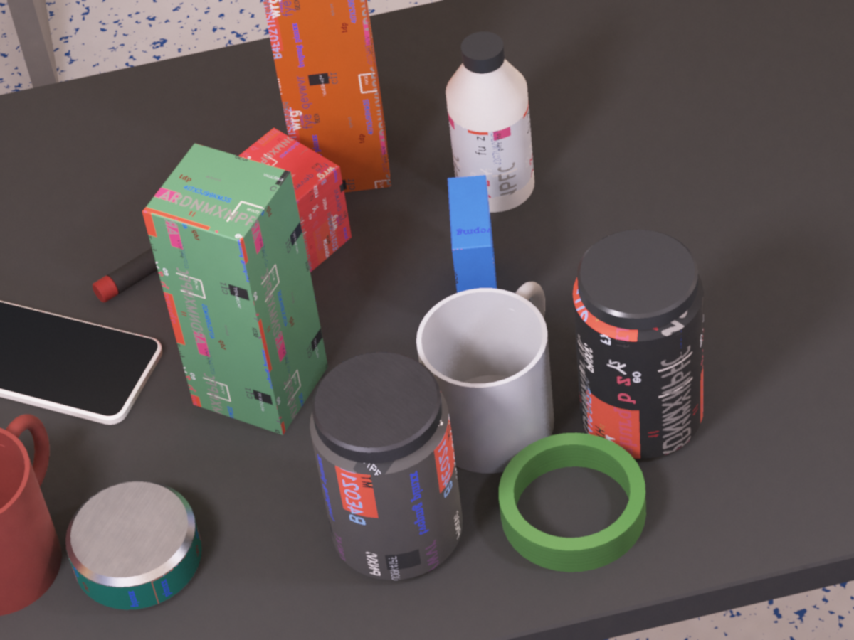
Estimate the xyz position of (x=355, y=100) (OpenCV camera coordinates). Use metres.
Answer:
(-0.052, -0.159, 1.635)

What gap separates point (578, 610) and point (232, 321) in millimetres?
292

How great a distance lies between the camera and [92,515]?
147.9 cm

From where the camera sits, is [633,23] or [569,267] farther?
[633,23]

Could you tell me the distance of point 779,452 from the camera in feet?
4.94

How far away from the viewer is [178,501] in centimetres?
148.1

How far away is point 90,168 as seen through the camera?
68.76 inches

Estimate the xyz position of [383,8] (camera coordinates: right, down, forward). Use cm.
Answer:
(-5.8, -41.9, 304.9)

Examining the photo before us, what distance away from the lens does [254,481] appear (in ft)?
5.02

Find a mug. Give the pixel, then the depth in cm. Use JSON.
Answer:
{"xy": [25, 518], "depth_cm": 143.2}

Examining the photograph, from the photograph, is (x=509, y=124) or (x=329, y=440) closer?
(x=329, y=440)

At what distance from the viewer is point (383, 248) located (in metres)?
1.66

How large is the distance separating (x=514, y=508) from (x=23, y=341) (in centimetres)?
39.4

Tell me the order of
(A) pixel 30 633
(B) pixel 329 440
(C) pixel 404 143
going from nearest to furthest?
1. (B) pixel 329 440
2. (A) pixel 30 633
3. (C) pixel 404 143

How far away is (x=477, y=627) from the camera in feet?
4.71

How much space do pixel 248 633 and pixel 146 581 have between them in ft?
0.24

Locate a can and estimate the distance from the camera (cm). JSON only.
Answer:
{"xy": [134, 545], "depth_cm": 146.0}

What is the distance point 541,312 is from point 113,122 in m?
0.42

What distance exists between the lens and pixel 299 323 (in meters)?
1.53
